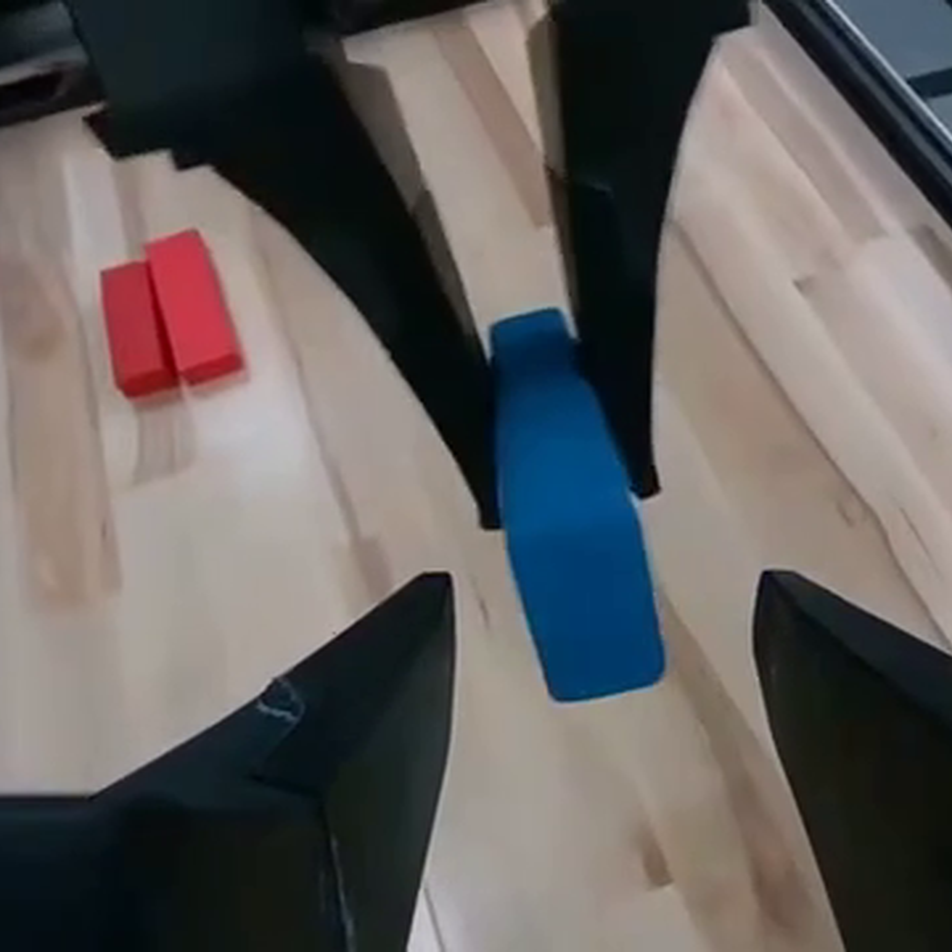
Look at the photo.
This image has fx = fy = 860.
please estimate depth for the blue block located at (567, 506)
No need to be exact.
10 cm

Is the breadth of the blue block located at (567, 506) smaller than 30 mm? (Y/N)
Y

